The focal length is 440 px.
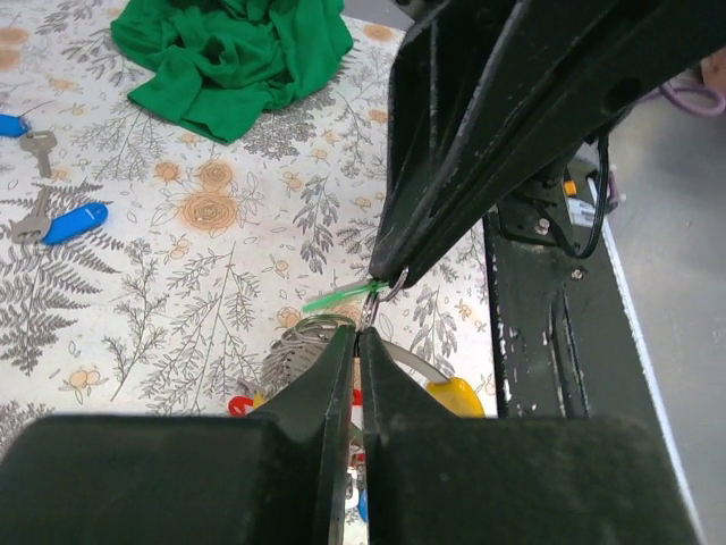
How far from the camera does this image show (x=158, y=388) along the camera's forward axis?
0.269m

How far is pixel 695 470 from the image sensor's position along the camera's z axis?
0.307m

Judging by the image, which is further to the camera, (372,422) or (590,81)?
(590,81)

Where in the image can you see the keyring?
[306,327]

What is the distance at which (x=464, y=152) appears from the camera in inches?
4.50

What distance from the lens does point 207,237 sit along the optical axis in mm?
338

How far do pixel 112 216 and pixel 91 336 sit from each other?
0.331 feet

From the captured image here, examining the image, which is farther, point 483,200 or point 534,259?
point 534,259

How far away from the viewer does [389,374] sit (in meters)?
0.100

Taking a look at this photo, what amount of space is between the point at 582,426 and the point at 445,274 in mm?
334

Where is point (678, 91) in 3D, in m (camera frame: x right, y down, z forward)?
(0.430, -0.256, 0.598)

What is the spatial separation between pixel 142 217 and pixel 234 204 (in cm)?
7.0

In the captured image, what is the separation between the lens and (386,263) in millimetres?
132

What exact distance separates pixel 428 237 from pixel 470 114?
0.036 m

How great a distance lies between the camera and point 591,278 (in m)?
0.387

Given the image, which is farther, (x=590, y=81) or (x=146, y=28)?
(x=146, y=28)

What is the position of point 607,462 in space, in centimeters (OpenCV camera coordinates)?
(1.8, 1.3, 3.2)

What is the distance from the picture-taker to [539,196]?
1.385 feet
